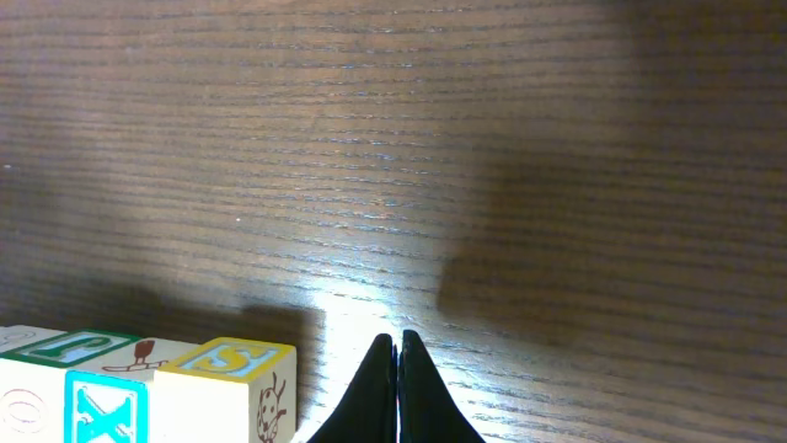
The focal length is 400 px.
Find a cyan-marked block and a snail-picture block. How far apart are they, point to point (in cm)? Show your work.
Cyan-marked block: pixel (107, 416), depth ≈ 11.1 cm
Snail-picture block: pixel (225, 387), depth ≈ 10.2 cm
Difference across the image ≈ 3.9 cm
Depth difference = 11.1 − 10.2 = 0.9 cm
Straight-line distance = √(difference across the image² + depth difference²) = √(3.9² + 0.9²) = 4.0 cm
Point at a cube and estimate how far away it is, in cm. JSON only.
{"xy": [37, 363], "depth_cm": 11.9}
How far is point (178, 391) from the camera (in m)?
0.104
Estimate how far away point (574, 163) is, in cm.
11.1
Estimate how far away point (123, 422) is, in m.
0.109
